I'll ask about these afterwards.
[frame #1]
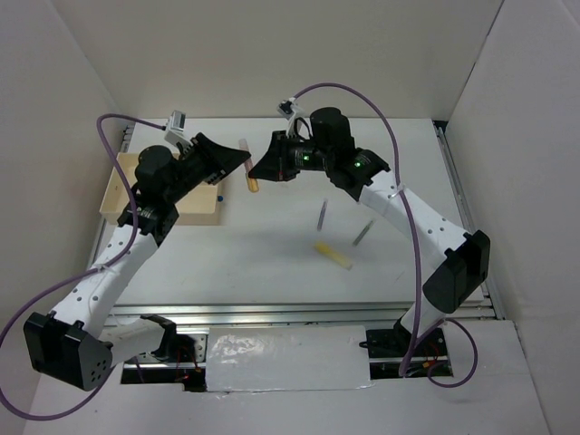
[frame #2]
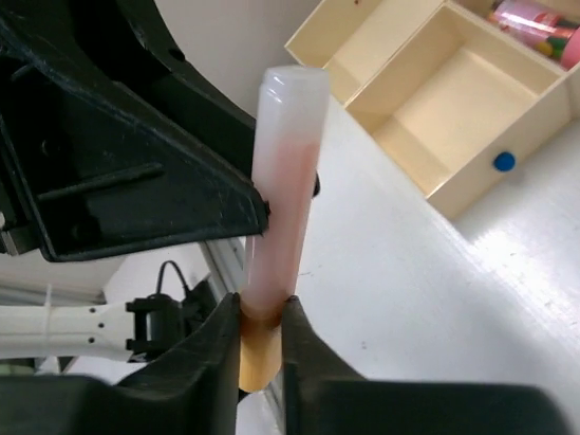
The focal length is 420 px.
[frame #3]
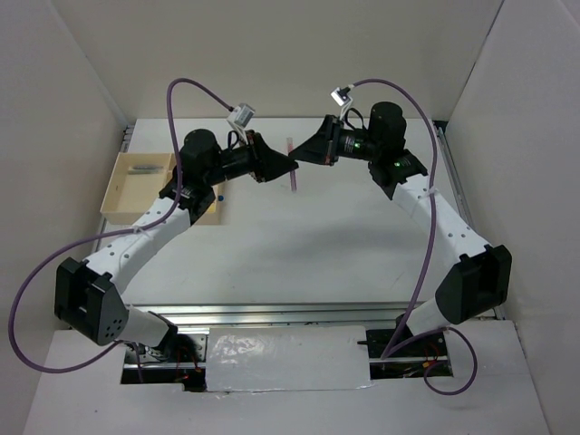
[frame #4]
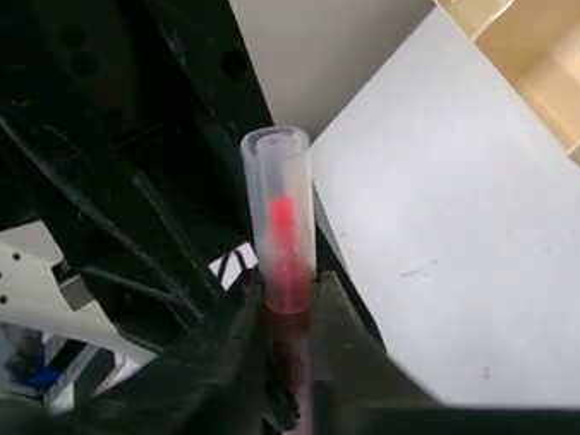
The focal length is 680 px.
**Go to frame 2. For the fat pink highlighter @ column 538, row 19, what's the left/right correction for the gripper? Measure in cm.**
Right: 25.0 cm.

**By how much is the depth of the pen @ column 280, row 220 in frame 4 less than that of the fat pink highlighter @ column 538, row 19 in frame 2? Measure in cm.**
26.5 cm.

